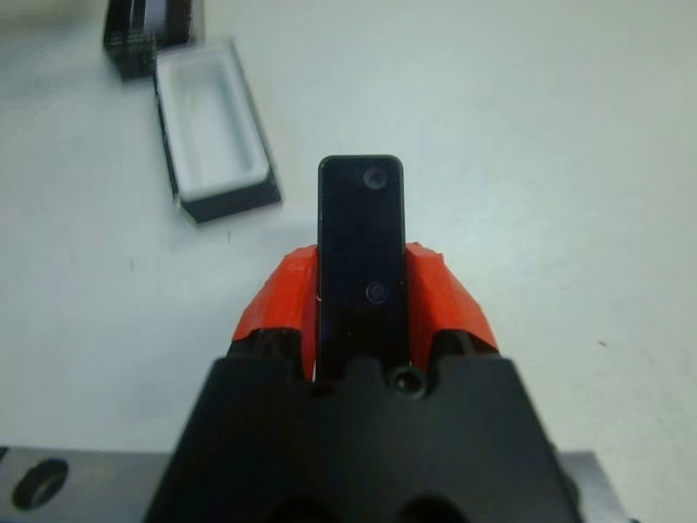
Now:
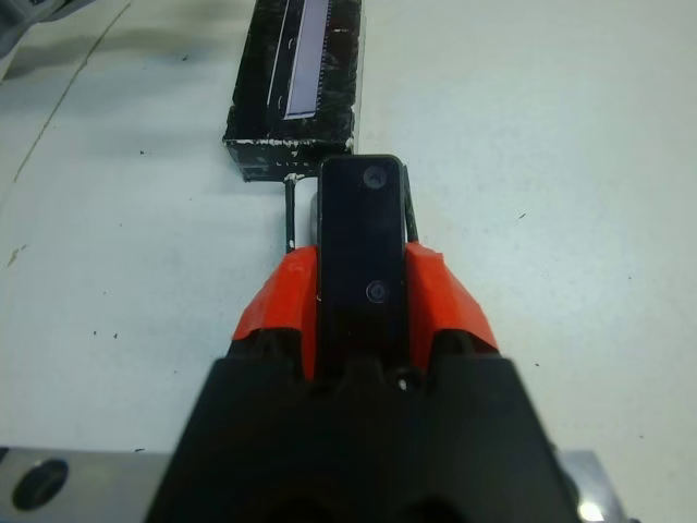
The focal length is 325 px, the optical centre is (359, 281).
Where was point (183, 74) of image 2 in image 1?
[65, 44]
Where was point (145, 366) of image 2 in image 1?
[69, 213]
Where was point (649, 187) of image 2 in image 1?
[405, 56]
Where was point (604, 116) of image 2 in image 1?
[373, 23]
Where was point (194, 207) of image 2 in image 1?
[88, 116]
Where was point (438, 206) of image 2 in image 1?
[270, 85]
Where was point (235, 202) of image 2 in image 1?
[120, 107]
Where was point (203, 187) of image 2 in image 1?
[93, 104]
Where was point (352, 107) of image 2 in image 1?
[191, 25]
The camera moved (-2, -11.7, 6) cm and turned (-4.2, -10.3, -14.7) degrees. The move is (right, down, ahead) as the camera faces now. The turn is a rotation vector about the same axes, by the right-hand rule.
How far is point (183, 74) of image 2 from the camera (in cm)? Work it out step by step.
In image 1: (65, 44)
Lens distortion: too large to triangulate
Depth by eye ≈ 18.3 cm
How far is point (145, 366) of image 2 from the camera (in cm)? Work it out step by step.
In image 1: (69, 213)
Lens distortion: small
Without the rotation = (69, 213) rotated by (4.2, 10.3, 14.7) degrees = (180, 140)
Disparity in y = 140 - 366 = -226 px
Pixels from centre = 140 - 281 = -141 px
Depth = (focal length · move down - pixels from centre · move ahead) / disparity = (325 · (-11.7) - (-141) · 6) / (-226) = (-3802.5 - (-846)) / (-226) = -2956.5 / (-226) = 13.1 cm
